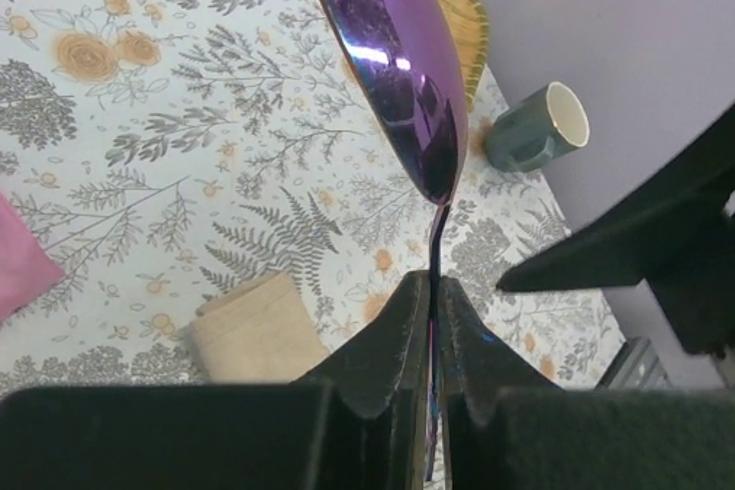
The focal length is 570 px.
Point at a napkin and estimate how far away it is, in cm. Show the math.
Pixel: (254, 337)
Endpoints: (202, 363), (307, 313)
Span in the image = √((307 − 202)² + (363 − 313)²) = 116 px
True span ≈ 8.1 cm
Distance from the camera = focal length × true span ÷ span in the image = 570 × 8.1 ÷ 116 = 39.8 cm
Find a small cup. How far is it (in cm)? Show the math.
Pixel: (544, 128)
Endpoints: (487, 154), (582, 107)
Span in the image = √((582 − 487)² + (154 − 107)²) = 106 px
True span ≈ 12.7 cm
Distance from the camera = focal length × true span ÷ span in the image = 570 × 12.7 ÷ 106 = 68.3 cm
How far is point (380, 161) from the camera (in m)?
0.585
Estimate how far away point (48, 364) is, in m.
0.336
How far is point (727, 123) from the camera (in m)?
0.204
